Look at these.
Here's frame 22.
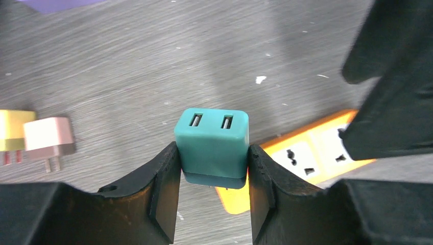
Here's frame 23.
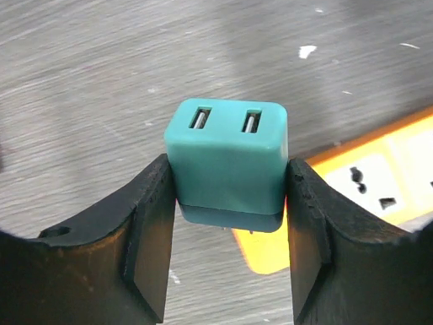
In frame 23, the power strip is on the right.
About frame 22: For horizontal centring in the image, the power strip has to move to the left.
